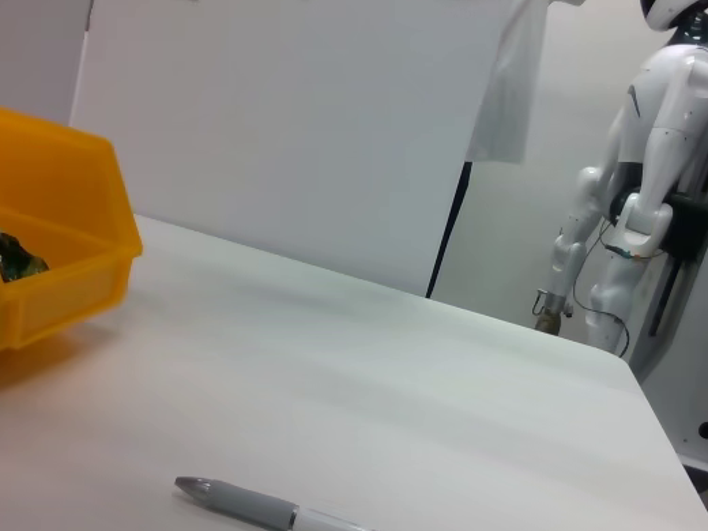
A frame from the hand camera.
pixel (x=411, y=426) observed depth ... 51.7 cm
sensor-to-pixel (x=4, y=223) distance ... 52.2 cm
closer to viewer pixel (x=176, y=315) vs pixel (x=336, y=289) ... Pixel (x=176, y=315)
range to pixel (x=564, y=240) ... 229.0 cm
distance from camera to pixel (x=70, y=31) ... 80.3 cm
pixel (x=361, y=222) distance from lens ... 85.7 cm
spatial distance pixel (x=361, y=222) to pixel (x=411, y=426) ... 37.1 cm
